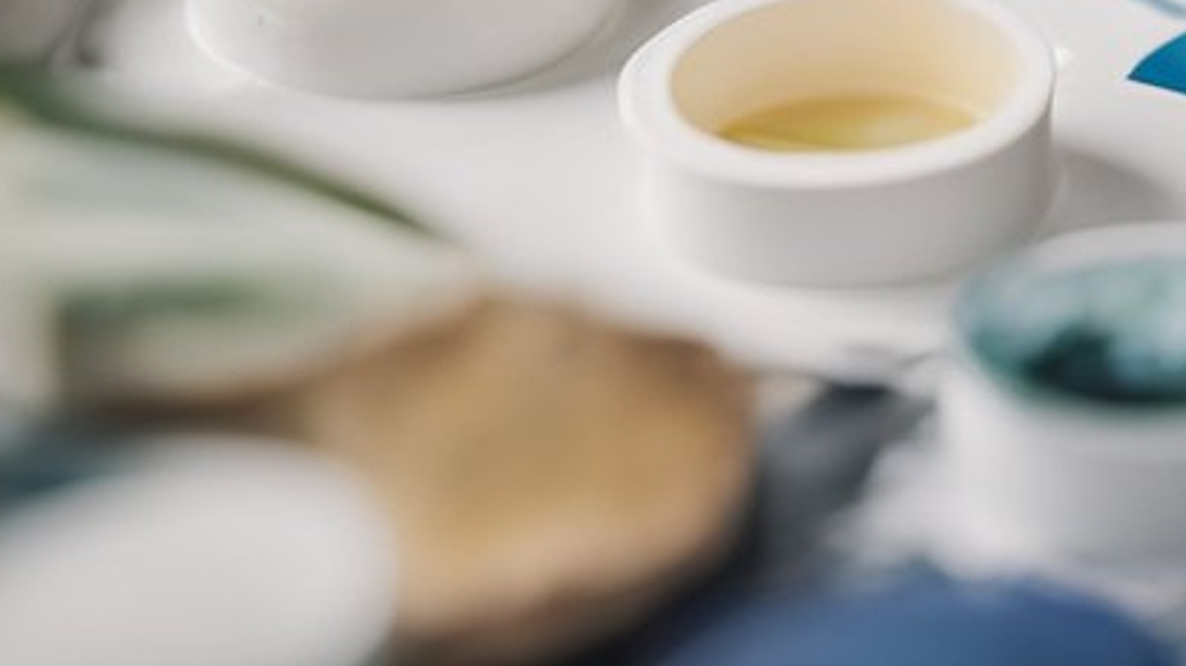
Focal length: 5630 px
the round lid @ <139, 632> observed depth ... 53.6 cm.
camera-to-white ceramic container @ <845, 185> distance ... 60.8 cm.
